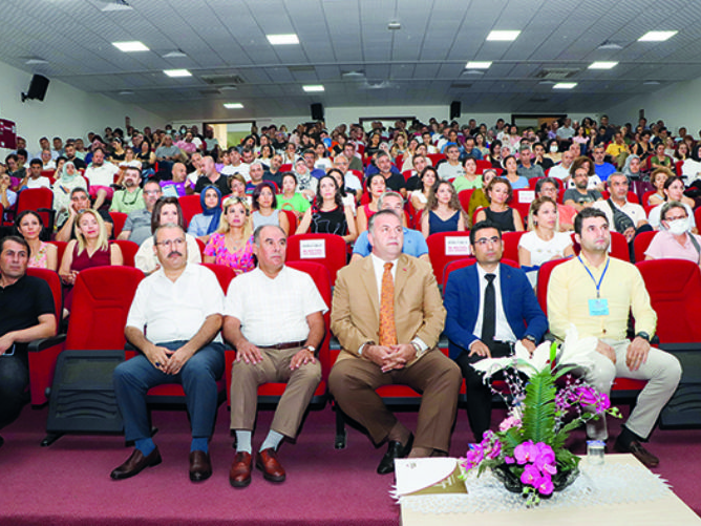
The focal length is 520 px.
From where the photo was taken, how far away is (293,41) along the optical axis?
29.4ft

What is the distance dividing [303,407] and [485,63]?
32.2 ft

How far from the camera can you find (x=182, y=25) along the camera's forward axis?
318 inches

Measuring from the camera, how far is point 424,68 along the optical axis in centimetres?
1085

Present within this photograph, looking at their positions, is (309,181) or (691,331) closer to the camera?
(691,331)

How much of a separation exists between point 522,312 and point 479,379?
0.47 metres

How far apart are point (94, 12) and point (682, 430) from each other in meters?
8.36

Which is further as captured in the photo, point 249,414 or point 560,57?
point 560,57

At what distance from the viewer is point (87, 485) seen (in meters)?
2.12

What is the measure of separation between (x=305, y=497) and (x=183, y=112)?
15334 mm

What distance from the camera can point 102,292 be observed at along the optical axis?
2689 mm

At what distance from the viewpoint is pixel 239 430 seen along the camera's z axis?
221 centimetres

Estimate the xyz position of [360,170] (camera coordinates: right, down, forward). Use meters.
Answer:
(0.14, -1.33, 7.53)

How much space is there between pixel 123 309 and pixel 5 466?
84 centimetres

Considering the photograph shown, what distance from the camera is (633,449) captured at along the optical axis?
2240 mm

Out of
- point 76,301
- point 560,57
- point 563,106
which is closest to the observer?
point 76,301

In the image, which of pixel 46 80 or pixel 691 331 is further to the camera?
pixel 46 80

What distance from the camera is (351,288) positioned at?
2.53m

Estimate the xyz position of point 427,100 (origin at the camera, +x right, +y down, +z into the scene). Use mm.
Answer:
(2082, -4387, 14097)

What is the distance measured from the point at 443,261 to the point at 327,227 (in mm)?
1157

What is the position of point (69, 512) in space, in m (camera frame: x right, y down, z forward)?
(-1.02, 0.90, 1.90)

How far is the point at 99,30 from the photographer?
819cm

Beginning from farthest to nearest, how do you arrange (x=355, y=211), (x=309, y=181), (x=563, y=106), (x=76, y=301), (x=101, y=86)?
(x=563, y=106), (x=101, y=86), (x=309, y=181), (x=355, y=211), (x=76, y=301)
